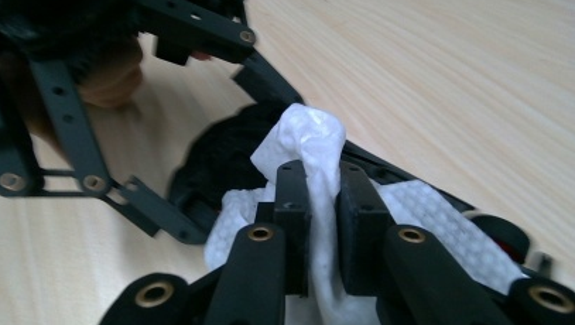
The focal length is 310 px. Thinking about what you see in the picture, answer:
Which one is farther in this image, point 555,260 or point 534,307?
point 555,260

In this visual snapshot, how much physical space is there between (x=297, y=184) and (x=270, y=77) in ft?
0.27

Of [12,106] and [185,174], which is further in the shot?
[185,174]

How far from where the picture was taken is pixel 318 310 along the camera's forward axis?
0.08 metres

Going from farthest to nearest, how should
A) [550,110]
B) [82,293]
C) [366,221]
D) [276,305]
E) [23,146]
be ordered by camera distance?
[550,110]
[82,293]
[23,146]
[366,221]
[276,305]

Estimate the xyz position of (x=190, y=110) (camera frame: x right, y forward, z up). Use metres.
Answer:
(-0.063, 0.198, 0.033)

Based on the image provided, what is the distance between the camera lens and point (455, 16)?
26.5cm

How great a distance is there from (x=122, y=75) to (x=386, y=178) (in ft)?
0.45

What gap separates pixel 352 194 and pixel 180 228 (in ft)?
0.25

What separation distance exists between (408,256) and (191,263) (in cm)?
10.7

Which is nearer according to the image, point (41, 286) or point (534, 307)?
point (534, 307)

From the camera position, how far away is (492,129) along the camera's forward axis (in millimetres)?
183

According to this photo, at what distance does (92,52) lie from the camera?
0.12 metres

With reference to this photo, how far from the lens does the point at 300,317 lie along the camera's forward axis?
0.08m

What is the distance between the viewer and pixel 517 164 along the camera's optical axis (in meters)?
0.17

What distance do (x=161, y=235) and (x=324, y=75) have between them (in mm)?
148

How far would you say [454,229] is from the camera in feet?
0.27

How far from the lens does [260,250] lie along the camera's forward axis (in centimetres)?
6.1

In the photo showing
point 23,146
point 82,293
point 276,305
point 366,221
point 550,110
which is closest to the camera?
point 276,305

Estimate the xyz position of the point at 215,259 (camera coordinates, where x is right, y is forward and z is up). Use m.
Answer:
(-0.021, 0.088, -0.028)

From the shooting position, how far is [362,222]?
69 mm

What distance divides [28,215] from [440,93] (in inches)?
9.77

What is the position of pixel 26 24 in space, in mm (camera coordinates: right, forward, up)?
(-87, 101, 46)
